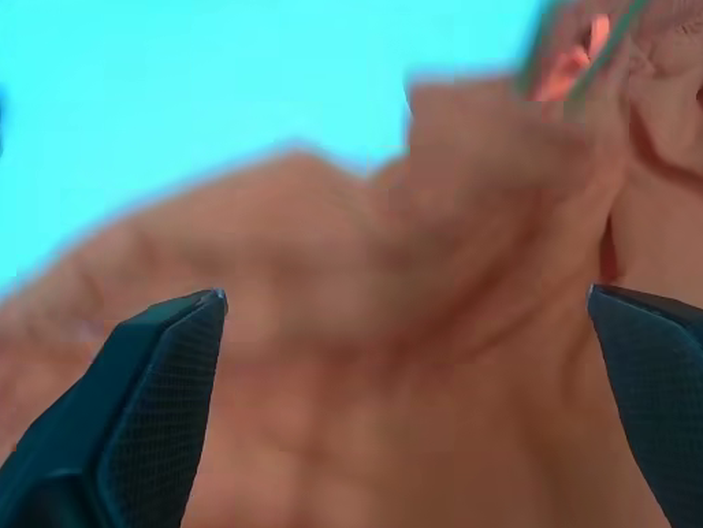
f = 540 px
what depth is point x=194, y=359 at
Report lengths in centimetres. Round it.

9

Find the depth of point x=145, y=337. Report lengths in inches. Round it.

3

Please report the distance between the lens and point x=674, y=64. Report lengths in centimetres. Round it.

25

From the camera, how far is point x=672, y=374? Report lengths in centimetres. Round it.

8

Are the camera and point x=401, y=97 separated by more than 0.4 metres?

no

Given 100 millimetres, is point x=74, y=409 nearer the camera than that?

yes

